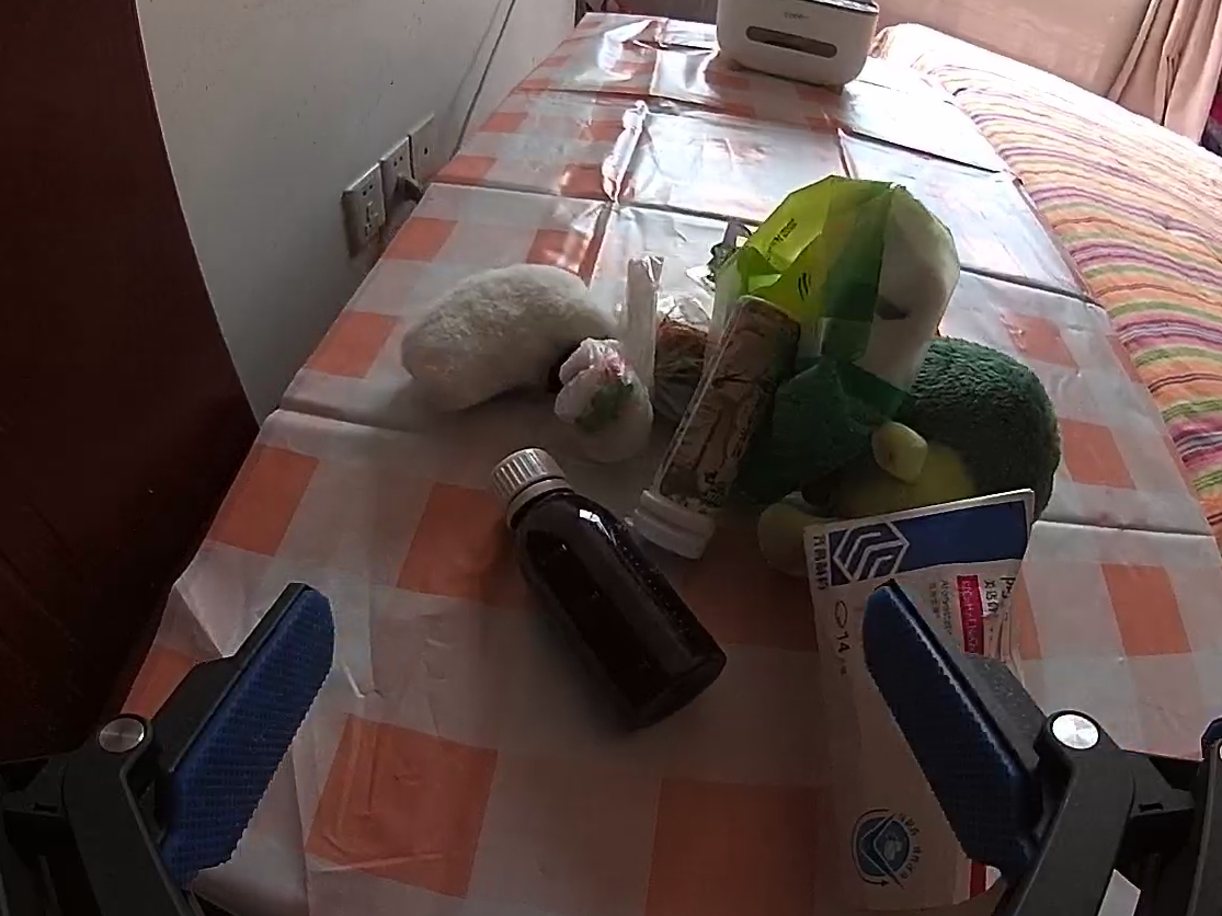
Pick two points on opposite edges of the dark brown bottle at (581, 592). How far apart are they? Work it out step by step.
Actual span ~ 4.1 cm
Edge pixels: (548, 617), (642, 547)
Span in pixels = sqrt((642 - 548)**2 + (617 - 547)**2) = 117 px
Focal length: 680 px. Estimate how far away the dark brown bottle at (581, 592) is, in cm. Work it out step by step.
Depth = focal length * actual span / span in pixels = 680 * 4.1 / 117 = 23.8 cm
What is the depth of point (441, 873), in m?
0.178
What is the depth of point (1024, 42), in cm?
208.5
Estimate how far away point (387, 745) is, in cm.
20.9
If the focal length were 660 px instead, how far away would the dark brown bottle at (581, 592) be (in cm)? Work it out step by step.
Depth = focal length * actual span / span in pixels = 660 * 4.1 / 117 = 23.1 cm
